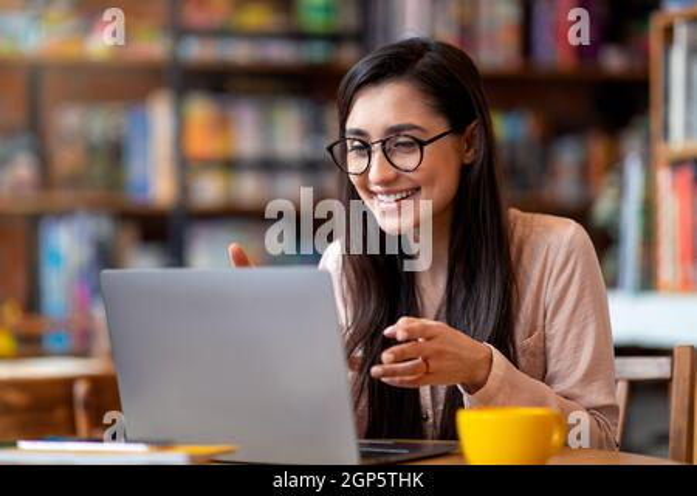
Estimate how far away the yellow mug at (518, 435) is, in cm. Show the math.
Edges: (458, 435), (566, 435)
Real size ≈ 11.4 cm
Size in the image = 566 - 458 = 108 px
Focal length ≈ 2520 px
Distance = focal length × real size / size in the image = 2520 × 11.4 / 108 = 266.0 cm
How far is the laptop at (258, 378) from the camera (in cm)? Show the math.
Edges: (103, 271), (380, 451)
Real size ≈ 35.8 cm
Size in the image = √((380 - 103)² + (451 - 271)²) = 330 px
Distance = focal length × real size / size in the image = 2520 × 35.8 / 330 = 273.4 cm
